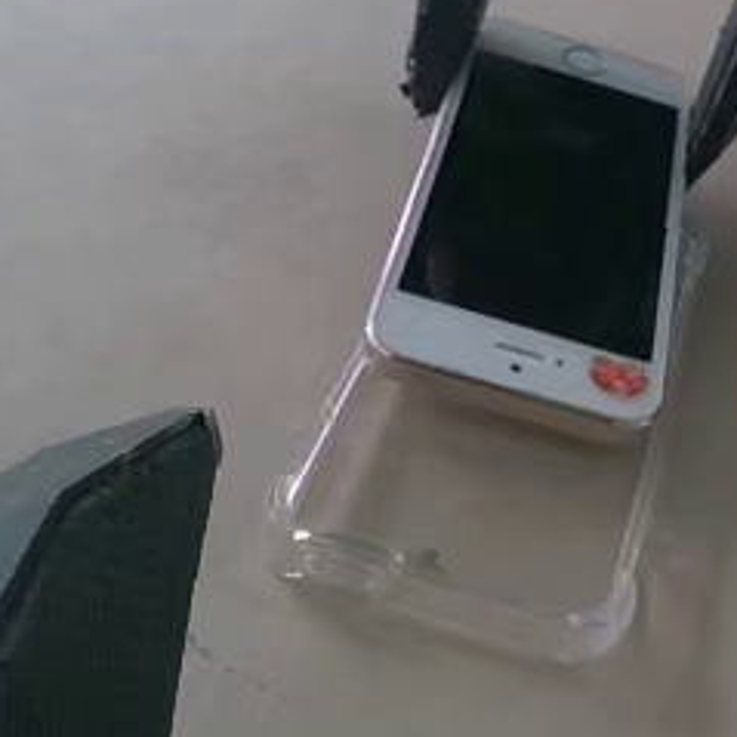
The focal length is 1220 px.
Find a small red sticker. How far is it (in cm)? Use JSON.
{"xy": [618, 377], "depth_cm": 22.7}
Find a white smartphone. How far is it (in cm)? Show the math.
Pixel: (528, 275)
Endpoints: (417, 183), (678, 258)
Apparent size = √((678 − 417)² + (258 − 183)²) = 272 px
True size ≈ 5.6 cm
Distance from the camera = focal length × true size / apparent size = 1220 × 5.6 / 272 = 25.1 cm
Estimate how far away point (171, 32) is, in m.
0.302
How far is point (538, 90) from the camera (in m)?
0.277
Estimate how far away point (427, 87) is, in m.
0.271
